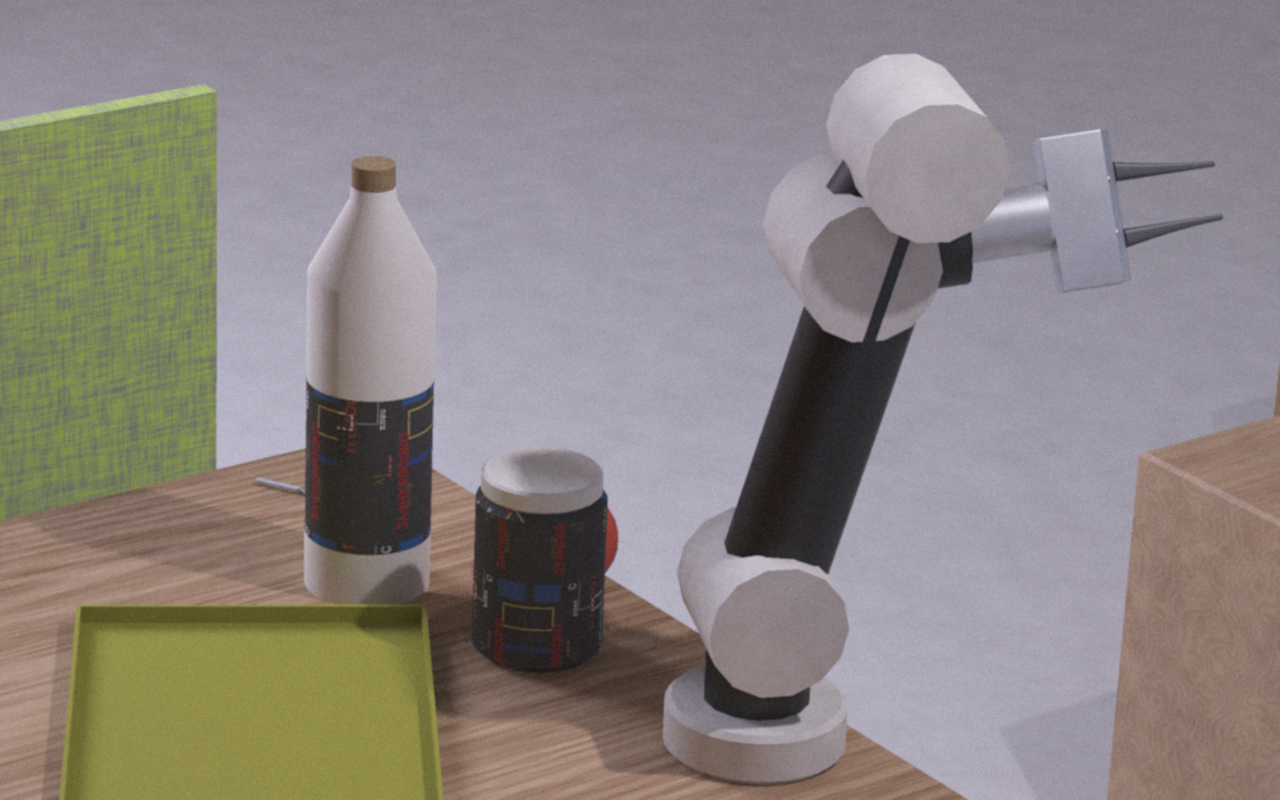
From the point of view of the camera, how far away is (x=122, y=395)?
3374 mm

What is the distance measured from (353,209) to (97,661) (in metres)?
0.349

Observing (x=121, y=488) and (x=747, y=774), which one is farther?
(x=121, y=488)

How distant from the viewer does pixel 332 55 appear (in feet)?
20.486

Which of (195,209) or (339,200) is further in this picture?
(339,200)

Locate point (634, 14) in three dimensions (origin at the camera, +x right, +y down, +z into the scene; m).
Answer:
(-0.008, -0.593, 6.491)

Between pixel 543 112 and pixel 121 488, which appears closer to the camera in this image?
pixel 121 488

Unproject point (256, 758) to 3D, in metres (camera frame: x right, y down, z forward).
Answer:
(-0.246, 0.230, 2.707)

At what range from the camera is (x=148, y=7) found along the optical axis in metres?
6.425

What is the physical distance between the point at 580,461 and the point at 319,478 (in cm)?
19.1

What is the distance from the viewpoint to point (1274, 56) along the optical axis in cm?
642.4

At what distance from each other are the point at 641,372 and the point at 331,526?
224.8 cm

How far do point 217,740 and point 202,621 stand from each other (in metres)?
0.176

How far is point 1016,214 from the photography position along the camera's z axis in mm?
2639

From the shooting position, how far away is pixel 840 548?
469.0 cm

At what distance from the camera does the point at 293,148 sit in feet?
19.207

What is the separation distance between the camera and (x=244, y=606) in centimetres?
288.6

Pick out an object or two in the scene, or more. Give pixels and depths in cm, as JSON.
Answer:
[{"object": "jar", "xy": [539, 559], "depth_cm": 280.5}]
